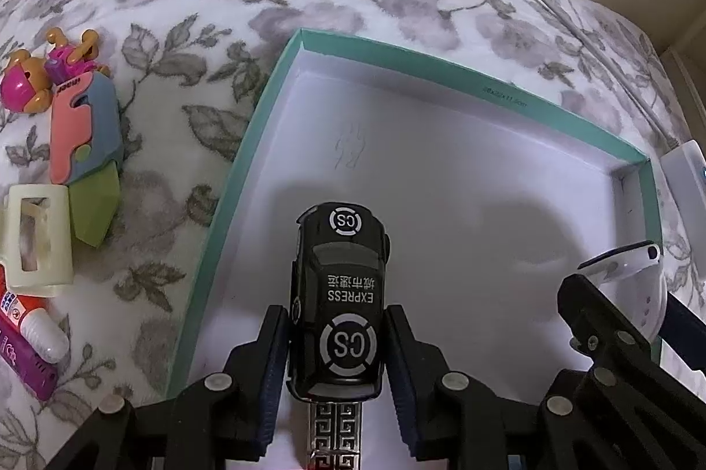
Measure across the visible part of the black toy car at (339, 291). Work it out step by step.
Physical size ≈ 6.6 cm
Opposite edges: (333, 401), (344, 203)
Apparent size = √((344 - 333)² + (401 - 203)²) = 198 px
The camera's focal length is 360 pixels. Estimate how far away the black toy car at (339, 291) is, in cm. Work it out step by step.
Depth = focal length · physical size / apparent size = 360 · 6.6 / 198 = 12.0 cm
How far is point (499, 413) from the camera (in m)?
0.064
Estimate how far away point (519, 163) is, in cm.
17.7
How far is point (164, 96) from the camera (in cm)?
17.7
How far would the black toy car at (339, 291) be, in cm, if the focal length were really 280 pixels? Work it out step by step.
Depth = focal length · physical size / apparent size = 280 · 6.6 / 198 = 9.3 cm
